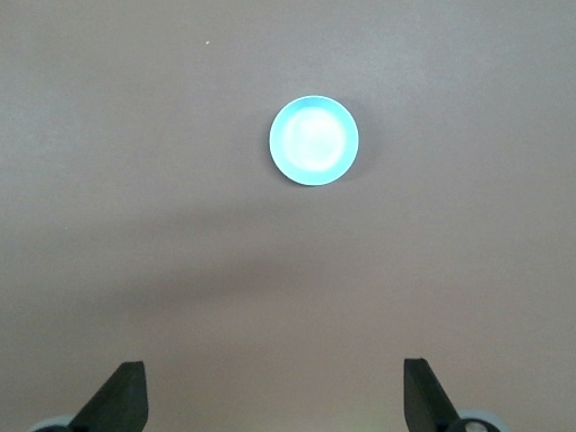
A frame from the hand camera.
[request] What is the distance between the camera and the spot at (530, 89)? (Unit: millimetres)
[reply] 598
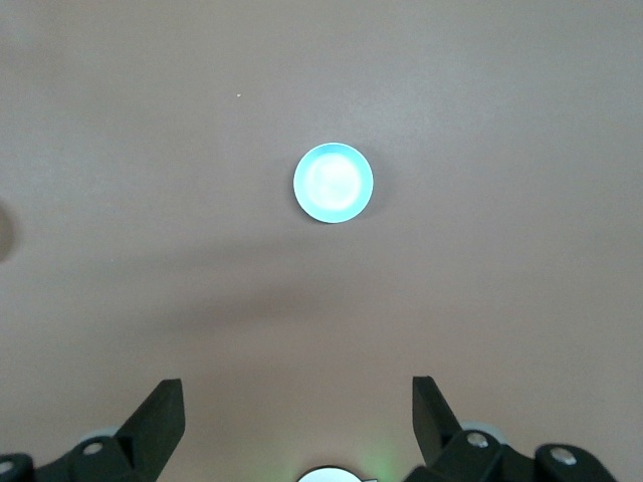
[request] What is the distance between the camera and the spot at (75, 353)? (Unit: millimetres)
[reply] 685
